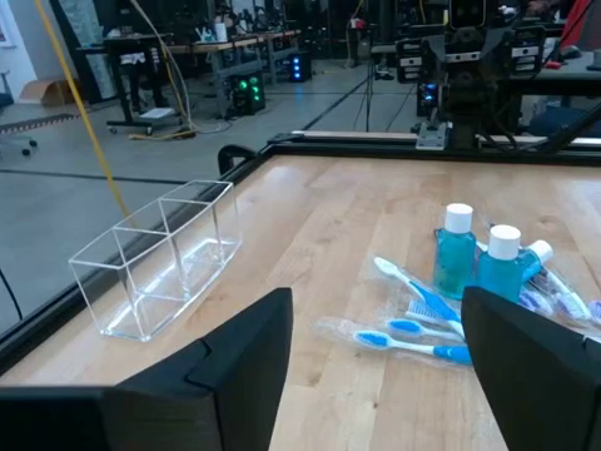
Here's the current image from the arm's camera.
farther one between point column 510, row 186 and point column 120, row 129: Point column 120, row 129
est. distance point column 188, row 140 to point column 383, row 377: 158.9 inches
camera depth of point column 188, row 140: 159.8 inches
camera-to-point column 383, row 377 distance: 12.0 inches
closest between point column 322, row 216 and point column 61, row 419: Point column 61, row 419
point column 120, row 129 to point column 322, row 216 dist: 184.0 inches
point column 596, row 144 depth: 26.2 inches
